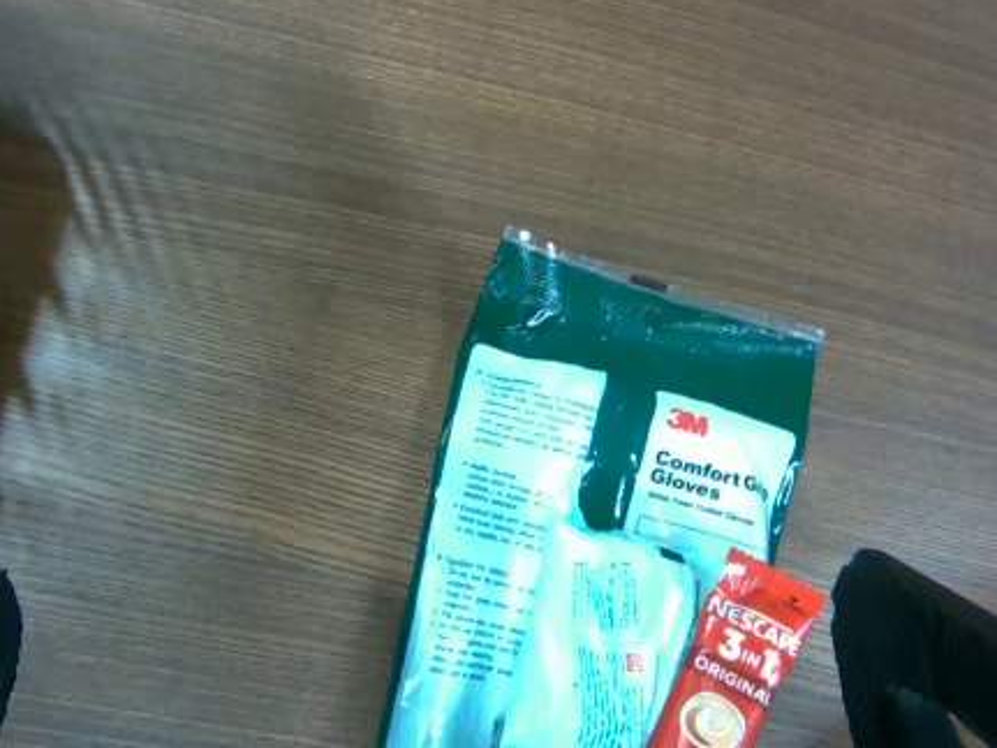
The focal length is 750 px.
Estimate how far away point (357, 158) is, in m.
0.306
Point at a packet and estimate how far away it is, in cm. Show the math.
Location: (762, 607)
Edges: (692, 647), (778, 689)
Span in pixels = sqrt((778 - 692)**2 + (689 - 647)**2) = 96 px
Actual span ~ 2.8 cm
Distance from the camera = focal length * actual span / span in pixels = 750 * 2.8 / 96 = 21.9 cm
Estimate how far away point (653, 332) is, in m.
0.292
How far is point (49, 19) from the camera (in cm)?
30.1
